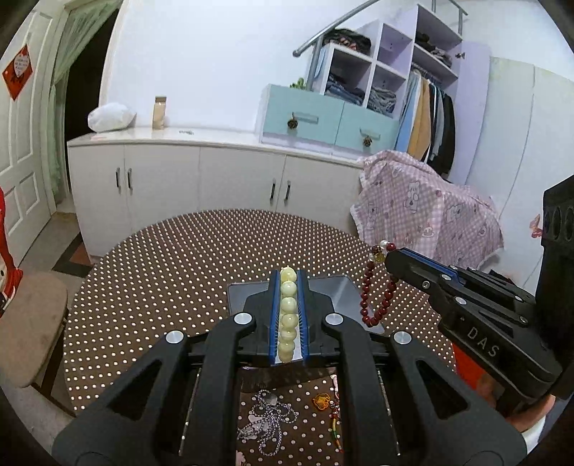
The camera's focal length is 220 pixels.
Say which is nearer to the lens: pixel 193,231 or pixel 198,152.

pixel 193,231

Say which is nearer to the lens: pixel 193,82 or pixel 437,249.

pixel 437,249

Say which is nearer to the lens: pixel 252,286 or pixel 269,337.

pixel 269,337

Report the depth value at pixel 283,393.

approximately 16.9 centimeters

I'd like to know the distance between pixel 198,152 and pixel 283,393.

approximately 89.8 centimeters

